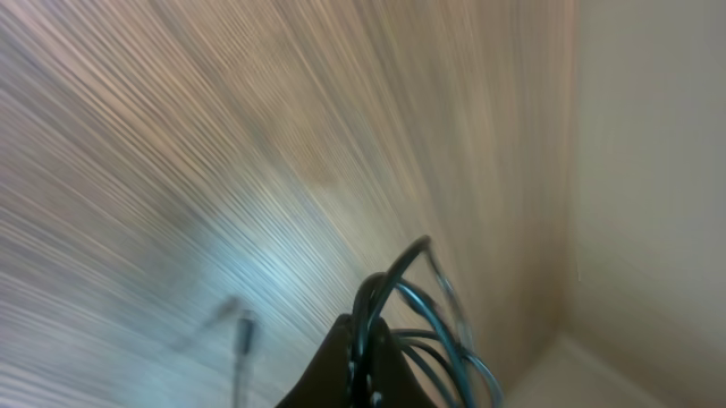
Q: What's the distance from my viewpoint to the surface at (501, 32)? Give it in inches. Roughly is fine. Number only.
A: 12
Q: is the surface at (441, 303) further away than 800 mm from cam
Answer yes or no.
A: No.
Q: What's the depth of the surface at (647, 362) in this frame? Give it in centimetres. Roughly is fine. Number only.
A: 71
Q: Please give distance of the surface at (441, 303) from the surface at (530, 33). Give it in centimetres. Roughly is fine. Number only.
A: 30
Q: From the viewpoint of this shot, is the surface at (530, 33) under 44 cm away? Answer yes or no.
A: Yes.
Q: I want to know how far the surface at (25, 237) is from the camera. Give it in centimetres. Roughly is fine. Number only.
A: 17
